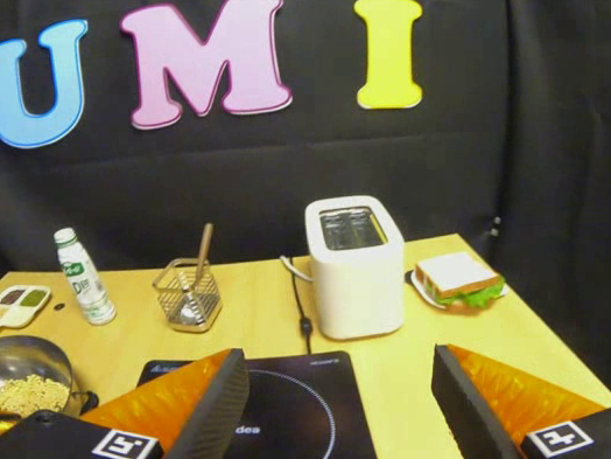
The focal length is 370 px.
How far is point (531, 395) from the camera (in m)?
0.088
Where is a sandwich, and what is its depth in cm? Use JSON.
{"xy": [455, 276], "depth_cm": 59.0}
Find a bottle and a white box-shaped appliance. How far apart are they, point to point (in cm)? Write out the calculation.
Bottle: at (77, 264), depth ≈ 54.5 cm
White box-shaped appliance: at (351, 250), depth ≈ 49.8 cm
Difference in the image plane ≈ 49.1 cm
Depth difference = 54.5 - 49.8 = 4.7 cm
Straight-line distance = √(difference in the image plane² + depth difference²) = √(49.1² + 4.7²) = 49.3 cm
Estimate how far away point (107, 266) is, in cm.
88.1
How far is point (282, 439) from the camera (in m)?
0.317
